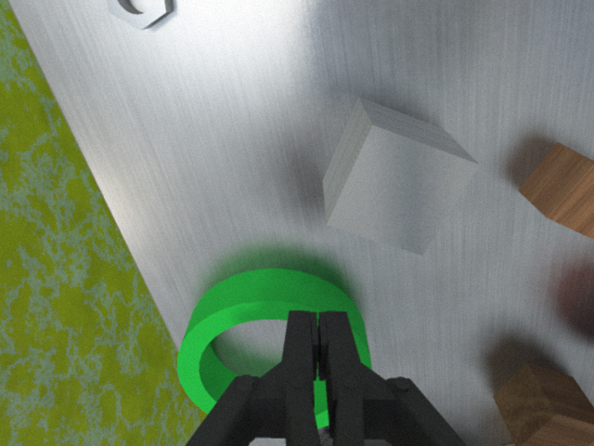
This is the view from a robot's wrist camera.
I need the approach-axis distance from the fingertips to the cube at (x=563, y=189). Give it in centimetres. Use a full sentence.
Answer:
Only counting the approach direction, the cube at (x=563, y=189) is forward of the fingertip plane by 2.5 cm.
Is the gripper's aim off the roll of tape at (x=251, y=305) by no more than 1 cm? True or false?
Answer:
False
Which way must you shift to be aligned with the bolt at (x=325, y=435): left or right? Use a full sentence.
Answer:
For alignment with the bolt at (x=325, y=435), the direction of travel is right.
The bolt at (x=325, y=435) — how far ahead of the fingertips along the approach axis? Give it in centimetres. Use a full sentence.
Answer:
Projected onto the approach axis, the distance from the fingertips to the bolt at (x=325, y=435) comes to 4.6 cm.
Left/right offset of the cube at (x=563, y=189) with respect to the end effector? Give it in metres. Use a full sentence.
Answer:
With respect to the gripper tips, the lateral displacement of the cube at (x=563, y=189) is 0.093 m to the right.
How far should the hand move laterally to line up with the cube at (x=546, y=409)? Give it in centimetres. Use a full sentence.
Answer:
Compared with the fingertips, the cube at (x=546, y=409) sits off to the side by 12.1 cm to the right.
